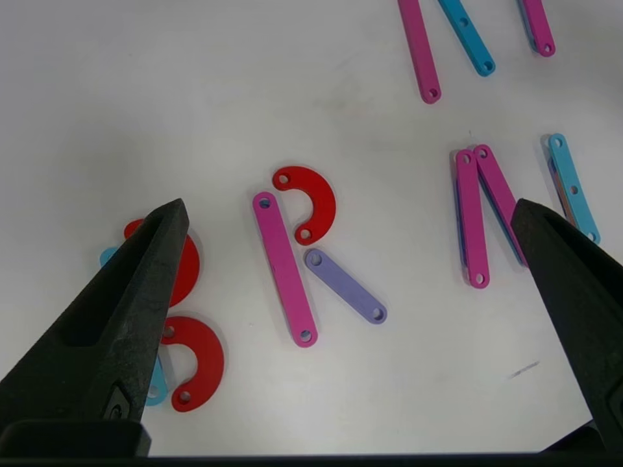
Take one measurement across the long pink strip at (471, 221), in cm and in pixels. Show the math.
Actual size ≈ 13.1 cm
Endpoints: (464, 150), (479, 288)
Size in the image = √((479 - 464)² + (288 - 150)²) = 139 px
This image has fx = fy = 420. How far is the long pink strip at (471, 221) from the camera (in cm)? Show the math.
Depth = focal length × actual size / size in the image = 420 × 13.1 / 139 = 39.6 cm
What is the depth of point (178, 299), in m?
0.325
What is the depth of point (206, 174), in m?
0.347
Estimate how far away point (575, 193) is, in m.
0.421
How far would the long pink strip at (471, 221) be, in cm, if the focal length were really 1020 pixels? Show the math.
Depth = focal length × actual size / size in the image = 1020 × 13.1 / 139 = 96.1 cm
